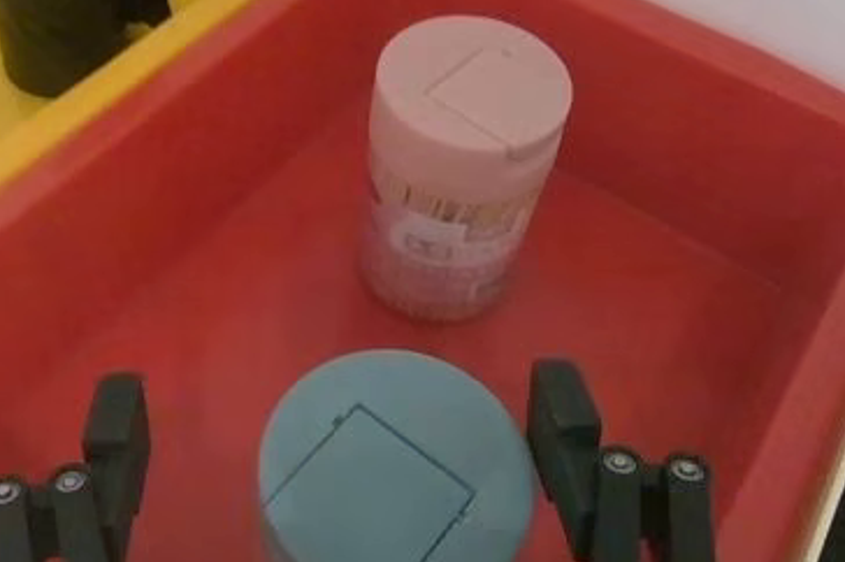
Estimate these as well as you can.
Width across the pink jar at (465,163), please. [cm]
Around 4.5 cm
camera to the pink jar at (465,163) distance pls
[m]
Around 0.220 m
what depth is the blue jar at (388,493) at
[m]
Around 0.158 m
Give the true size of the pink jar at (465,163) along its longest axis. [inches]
Around 3.5 in
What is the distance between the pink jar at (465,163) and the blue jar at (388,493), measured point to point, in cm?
Around 8.9 cm
